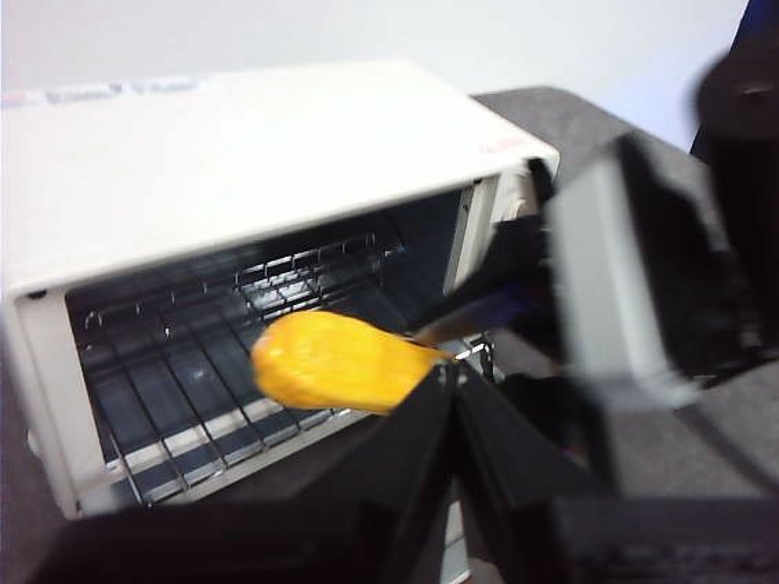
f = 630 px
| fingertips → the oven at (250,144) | 0.314m |
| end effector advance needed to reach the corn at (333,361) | 0.073m |
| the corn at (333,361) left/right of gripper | left |
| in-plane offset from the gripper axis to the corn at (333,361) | 0.040m left, then 0.033m down |
